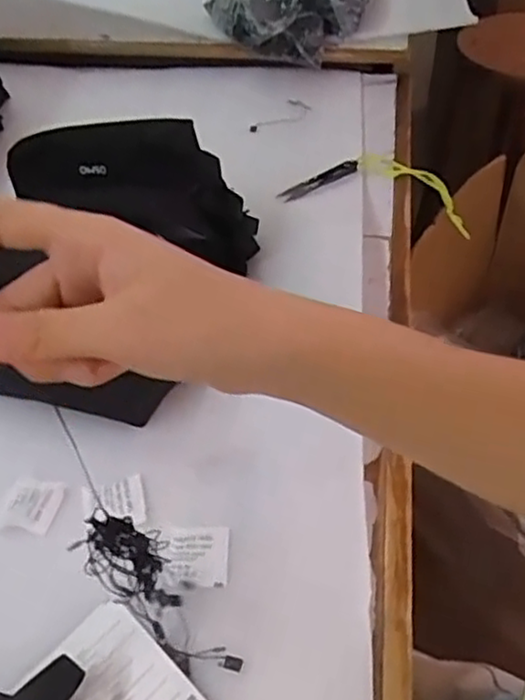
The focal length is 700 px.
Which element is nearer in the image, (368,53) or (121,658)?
(121,658)

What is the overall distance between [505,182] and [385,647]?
85.2cm

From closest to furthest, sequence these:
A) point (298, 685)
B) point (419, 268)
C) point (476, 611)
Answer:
point (298, 685), point (476, 611), point (419, 268)

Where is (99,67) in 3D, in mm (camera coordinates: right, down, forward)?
(-214, -373, 910)

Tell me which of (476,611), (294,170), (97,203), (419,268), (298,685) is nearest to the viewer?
(298,685)

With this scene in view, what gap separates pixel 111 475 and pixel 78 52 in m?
0.632

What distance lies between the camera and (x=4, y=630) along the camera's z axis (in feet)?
1.468

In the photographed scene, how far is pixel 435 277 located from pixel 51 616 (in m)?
0.893

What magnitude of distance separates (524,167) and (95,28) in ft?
2.164

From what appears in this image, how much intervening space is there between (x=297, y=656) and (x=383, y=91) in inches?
27.15

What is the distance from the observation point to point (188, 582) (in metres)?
0.451

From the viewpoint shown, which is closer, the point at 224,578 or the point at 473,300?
the point at 224,578

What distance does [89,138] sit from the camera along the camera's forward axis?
0.592m

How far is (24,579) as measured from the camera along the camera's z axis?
1.538ft

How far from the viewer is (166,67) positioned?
0.903 meters

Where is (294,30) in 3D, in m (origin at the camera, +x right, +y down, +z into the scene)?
(0.039, -0.394, 0.843)

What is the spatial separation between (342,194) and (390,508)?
0.347m

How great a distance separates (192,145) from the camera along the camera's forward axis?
60.9 centimetres

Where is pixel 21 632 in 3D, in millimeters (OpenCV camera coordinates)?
(-149, 174, 446)

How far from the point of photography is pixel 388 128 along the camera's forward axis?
822 millimetres

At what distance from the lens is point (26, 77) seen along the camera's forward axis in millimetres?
912

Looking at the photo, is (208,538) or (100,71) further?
(100,71)

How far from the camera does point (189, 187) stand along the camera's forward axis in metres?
0.594
